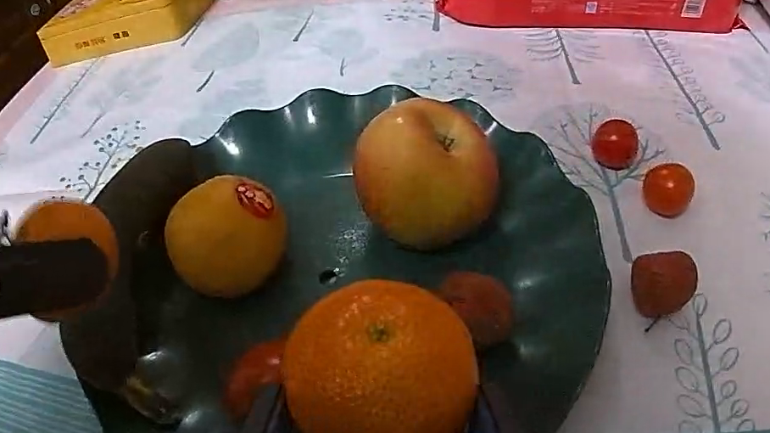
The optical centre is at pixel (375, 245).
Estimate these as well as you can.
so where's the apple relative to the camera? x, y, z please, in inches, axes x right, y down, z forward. [0.7, -1.4, 7.9]
